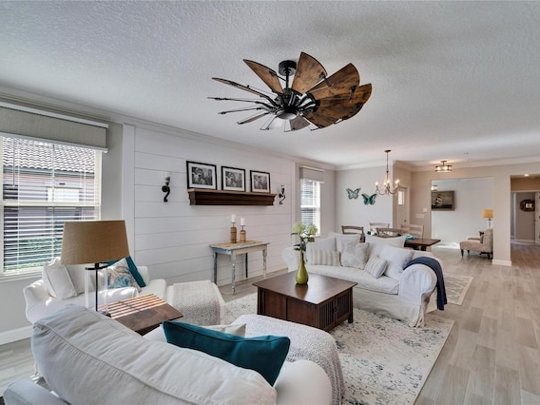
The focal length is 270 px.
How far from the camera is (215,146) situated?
178 inches

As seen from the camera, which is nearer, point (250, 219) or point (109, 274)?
point (109, 274)

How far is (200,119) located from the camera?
3.53m

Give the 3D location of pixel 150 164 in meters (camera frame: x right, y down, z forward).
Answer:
(-1.68, -0.53, 3.76)

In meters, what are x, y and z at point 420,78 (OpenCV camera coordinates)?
(1.34, -1.10, 2.36)

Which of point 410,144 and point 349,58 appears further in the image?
point 410,144

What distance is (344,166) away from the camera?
7278 millimetres

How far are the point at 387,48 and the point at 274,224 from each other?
4.05 metres

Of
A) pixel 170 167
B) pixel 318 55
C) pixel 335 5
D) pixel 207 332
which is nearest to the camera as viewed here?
pixel 207 332

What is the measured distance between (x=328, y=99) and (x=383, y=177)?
17.1 ft

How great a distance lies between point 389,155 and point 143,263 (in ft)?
17.1

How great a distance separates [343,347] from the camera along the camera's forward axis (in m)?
2.58

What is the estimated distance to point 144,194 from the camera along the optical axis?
369cm

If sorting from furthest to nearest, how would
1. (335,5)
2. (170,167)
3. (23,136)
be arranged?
(170,167)
(23,136)
(335,5)

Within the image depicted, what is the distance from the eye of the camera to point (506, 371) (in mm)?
2203

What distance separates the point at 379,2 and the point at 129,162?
326cm

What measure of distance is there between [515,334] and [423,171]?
5.54 metres

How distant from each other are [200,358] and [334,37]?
2.01 m

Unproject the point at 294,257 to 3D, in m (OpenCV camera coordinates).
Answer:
(0.39, 0.87, 4.26)

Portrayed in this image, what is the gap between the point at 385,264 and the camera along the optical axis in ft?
11.6

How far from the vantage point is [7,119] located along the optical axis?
104 inches

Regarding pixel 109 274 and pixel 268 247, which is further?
pixel 268 247

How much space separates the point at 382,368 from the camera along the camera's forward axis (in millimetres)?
2258
